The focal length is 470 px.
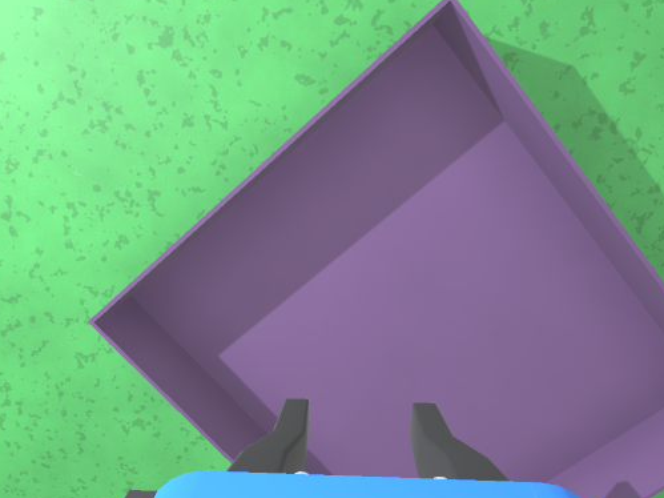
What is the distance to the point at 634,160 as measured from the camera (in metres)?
0.27

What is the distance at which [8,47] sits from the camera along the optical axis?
0.27 meters

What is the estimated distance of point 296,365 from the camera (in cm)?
30.2

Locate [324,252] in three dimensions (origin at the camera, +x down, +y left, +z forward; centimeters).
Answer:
(0.2, 0.5, 28.5)

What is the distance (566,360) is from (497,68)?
184 millimetres

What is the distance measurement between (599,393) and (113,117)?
0.34 metres

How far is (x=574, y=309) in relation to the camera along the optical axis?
0.942ft

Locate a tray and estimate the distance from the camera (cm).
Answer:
[433,294], 28.8 cm

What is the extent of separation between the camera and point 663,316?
265 mm

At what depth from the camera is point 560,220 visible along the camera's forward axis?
0.904ft

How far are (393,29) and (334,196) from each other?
0.312ft

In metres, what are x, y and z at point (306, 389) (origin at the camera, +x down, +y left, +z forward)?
(0.092, 0.017, 0.306)

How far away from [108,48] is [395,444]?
298 millimetres

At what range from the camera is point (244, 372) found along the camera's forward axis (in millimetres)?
305

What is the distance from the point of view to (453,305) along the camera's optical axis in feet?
0.95
